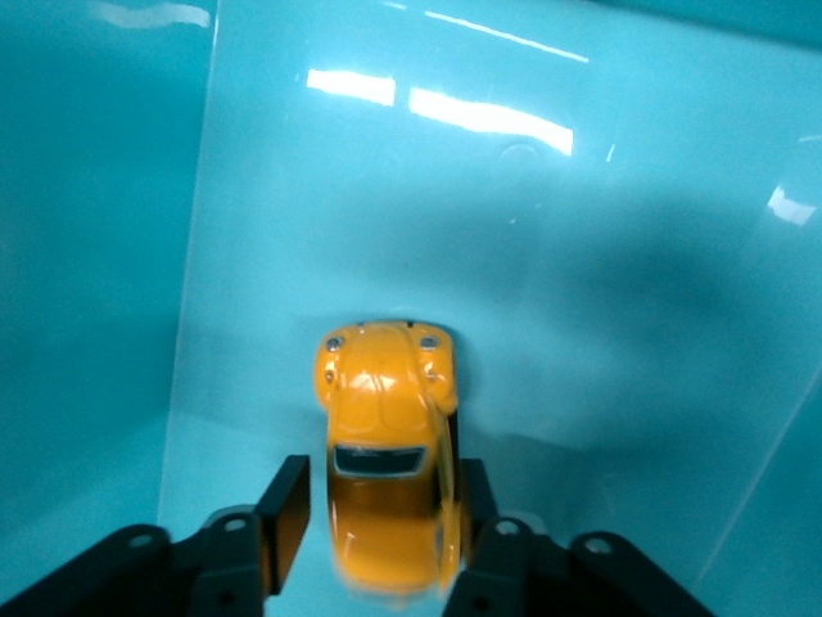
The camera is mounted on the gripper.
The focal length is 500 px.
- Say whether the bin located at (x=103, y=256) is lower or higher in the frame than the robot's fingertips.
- The bin located at (x=103, y=256) is higher in the frame.
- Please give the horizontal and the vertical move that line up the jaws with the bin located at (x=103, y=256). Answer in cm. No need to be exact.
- Shift it 8 centimetres left and 8 centimetres up.
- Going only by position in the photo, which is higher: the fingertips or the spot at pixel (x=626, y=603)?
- In the photo, the fingertips appear higher than the spot at pixel (x=626, y=603).
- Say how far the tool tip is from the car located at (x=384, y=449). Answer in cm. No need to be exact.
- It measures 3 centimetres.
